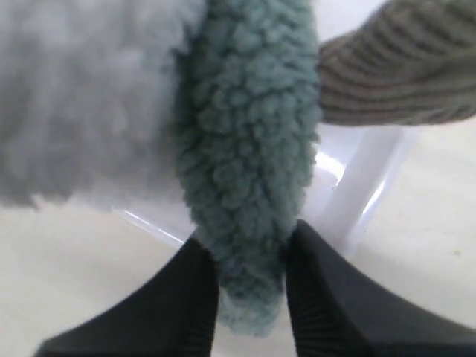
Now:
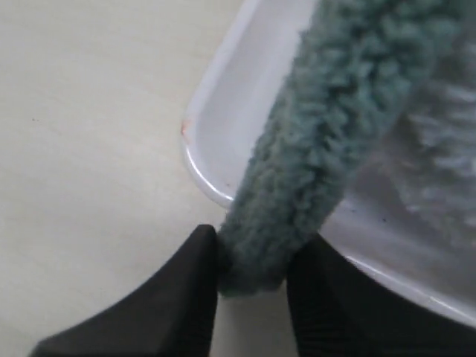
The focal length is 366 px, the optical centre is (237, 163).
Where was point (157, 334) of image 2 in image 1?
on the gripper
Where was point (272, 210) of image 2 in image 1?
moved
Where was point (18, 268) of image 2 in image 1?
out of view
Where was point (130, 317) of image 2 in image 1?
on the gripper
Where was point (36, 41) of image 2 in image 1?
out of view
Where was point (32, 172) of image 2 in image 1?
out of view
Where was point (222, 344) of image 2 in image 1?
out of view
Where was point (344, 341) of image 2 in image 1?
on the gripper
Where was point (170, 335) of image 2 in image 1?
on the gripper
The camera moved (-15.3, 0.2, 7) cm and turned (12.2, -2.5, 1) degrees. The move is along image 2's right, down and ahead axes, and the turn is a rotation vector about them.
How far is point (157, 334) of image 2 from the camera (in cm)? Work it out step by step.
In image 1: it moves with the camera, so can't triangulate
Depth ≈ 5.8 cm
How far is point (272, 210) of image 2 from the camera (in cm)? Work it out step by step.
In image 1: it moved, so can't triangulate
Depth ≈ 8.4 cm
